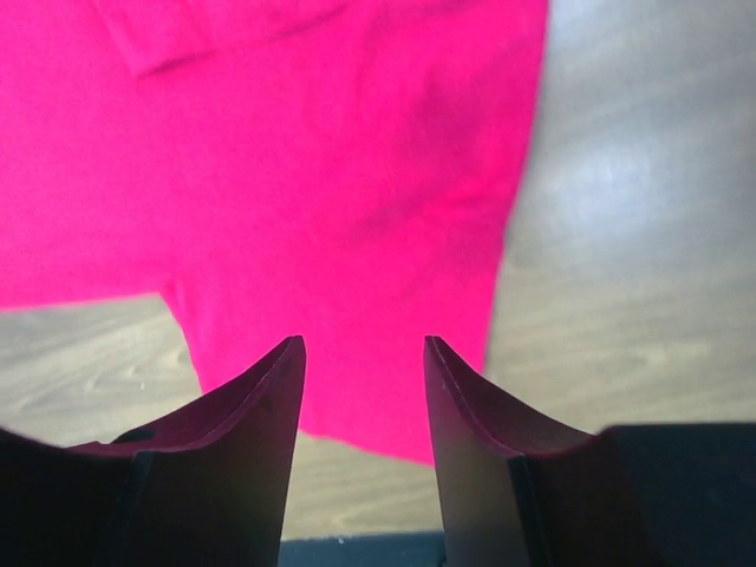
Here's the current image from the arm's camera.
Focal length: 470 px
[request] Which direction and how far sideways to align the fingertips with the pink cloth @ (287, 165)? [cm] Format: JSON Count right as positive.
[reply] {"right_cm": -4.3}
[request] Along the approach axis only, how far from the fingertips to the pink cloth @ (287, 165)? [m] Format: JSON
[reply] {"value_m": 0.126}
